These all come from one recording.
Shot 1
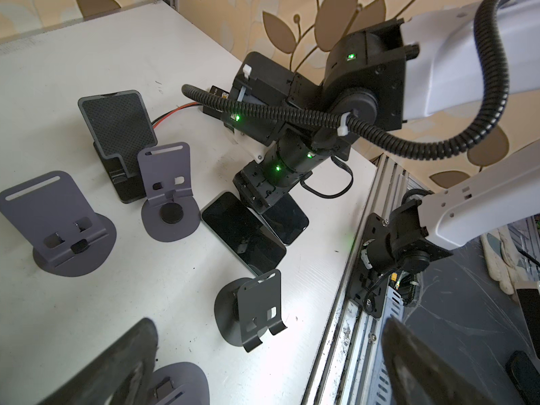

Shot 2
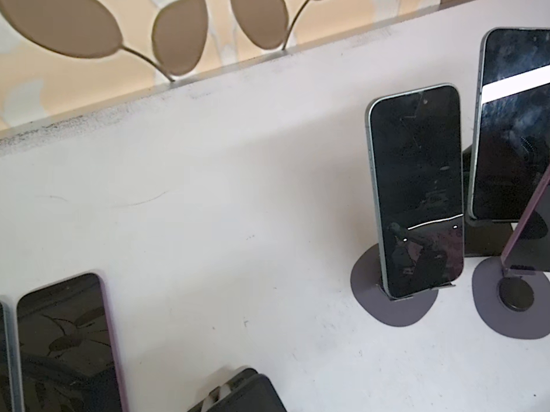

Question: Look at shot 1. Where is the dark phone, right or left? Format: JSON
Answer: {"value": "right"}

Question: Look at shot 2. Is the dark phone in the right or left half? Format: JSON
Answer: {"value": "right"}

